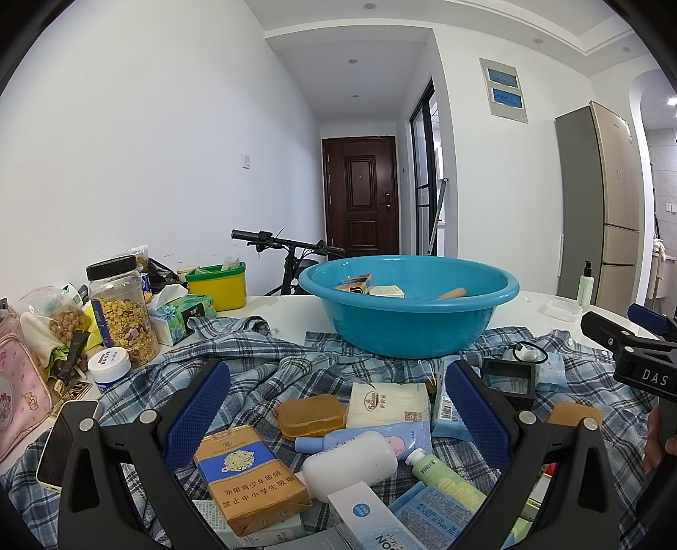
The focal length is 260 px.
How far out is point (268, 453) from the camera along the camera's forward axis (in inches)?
5.44

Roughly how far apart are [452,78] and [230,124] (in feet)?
4.733

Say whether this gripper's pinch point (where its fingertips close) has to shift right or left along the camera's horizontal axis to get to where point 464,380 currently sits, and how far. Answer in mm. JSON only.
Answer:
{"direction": "right", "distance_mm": 47}

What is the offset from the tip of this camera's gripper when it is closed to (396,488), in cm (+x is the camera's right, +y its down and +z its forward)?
(4.3, 11.5, 1.5)

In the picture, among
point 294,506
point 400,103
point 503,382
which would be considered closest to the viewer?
point 294,506

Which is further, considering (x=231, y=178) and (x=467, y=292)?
(x=231, y=178)

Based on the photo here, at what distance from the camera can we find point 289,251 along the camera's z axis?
98.9 cm

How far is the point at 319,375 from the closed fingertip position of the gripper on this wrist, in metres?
0.152

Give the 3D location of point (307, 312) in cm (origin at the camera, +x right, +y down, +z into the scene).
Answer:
(-6.0, 5.4, 51.0)

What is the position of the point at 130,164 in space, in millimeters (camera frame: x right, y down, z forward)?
(-608, -355, 514)

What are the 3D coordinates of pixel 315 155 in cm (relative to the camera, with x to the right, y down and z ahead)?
(-32.6, -183.5, 333.5)

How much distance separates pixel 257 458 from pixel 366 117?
433.5 cm

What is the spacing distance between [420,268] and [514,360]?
303 millimetres

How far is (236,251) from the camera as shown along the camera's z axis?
125.9 cm

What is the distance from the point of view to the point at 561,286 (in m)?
1.443

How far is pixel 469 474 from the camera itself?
0.143 meters

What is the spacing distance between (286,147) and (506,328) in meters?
2.237

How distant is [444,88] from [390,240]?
299.8 centimetres

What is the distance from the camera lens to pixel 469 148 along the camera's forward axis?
1.346 metres

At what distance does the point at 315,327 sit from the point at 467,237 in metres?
1.443

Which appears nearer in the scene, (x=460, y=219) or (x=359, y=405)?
(x=359, y=405)

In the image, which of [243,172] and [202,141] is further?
[243,172]

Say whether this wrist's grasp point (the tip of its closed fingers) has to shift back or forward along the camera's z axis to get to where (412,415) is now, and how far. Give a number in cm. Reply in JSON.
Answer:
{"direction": "forward", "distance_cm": 7.1}

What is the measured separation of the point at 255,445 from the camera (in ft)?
0.479

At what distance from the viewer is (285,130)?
1970 millimetres

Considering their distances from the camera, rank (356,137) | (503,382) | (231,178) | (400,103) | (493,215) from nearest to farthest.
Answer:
(503,382)
(231,178)
(493,215)
(400,103)
(356,137)

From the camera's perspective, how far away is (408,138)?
2944 mm
